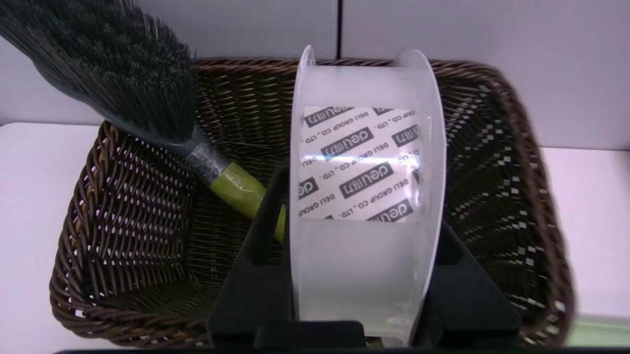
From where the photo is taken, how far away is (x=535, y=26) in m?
0.209

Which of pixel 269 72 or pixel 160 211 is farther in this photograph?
pixel 160 211

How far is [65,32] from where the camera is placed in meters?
0.170

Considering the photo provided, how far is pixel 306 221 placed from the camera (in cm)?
7.6

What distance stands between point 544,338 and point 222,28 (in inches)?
10.96

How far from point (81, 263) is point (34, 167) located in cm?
23.0

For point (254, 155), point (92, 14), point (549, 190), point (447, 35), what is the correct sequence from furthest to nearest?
1. point (254, 155)
2. point (447, 35)
3. point (549, 190)
4. point (92, 14)

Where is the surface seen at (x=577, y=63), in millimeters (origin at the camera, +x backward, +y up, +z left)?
(-232, 85, -194)

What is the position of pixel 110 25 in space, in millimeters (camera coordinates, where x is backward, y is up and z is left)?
(-179, 87, 116)

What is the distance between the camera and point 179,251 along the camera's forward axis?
0.279 m

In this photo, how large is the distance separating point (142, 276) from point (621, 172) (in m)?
0.441

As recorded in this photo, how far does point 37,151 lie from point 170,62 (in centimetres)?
28.1

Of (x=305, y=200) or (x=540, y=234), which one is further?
(x=540, y=234)

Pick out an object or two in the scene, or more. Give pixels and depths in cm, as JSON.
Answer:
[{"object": "smooth round white spool", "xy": [364, 196], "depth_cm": 7.5}]

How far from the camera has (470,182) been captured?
253 millimetres

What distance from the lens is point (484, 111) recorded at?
240mm

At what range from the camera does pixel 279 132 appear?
0.301 meters

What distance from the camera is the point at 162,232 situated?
264 mm
